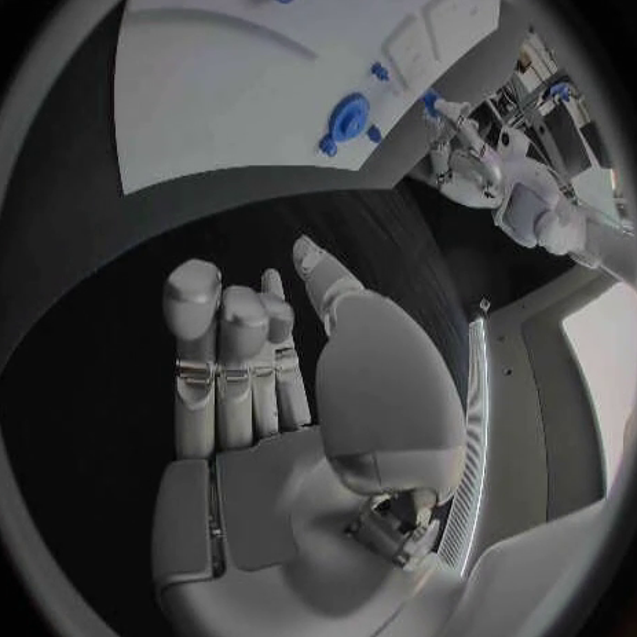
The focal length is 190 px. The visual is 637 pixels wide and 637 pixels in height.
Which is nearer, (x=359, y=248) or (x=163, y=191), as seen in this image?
(x=163, y=191)

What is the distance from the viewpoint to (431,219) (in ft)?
6.761

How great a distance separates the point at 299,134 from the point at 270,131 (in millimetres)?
42

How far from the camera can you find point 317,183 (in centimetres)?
31.5

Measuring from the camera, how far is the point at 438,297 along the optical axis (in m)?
1.724

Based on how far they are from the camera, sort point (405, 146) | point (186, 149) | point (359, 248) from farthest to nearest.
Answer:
point (359, 248) > point (405, 146) > point (186, 149)

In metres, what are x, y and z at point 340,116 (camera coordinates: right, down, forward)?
(0.028, -0.191, 0.169)

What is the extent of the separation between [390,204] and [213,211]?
182.8cm

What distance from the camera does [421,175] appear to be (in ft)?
3.235

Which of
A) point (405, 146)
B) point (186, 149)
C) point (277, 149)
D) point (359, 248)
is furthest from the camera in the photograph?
point (359, 248)

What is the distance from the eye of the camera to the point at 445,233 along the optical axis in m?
2.021

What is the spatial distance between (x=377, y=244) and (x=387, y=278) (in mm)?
229

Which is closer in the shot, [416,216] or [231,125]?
[231,125]

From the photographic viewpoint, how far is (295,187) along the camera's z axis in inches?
11.16

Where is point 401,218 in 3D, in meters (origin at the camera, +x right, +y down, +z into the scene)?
(0.835, -0.807, 1.668)

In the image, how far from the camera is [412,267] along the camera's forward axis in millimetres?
1545

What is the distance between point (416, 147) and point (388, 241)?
1.072 m

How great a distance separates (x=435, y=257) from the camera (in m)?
1.911

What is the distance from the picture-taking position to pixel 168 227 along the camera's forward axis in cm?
16.0

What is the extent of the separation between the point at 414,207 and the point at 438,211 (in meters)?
0.379

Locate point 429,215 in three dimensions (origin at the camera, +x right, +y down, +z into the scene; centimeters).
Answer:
(146.7, -108.0, 205.1)

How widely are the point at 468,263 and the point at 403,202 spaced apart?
1.122 m

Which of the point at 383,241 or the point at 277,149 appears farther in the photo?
the point at 383,241
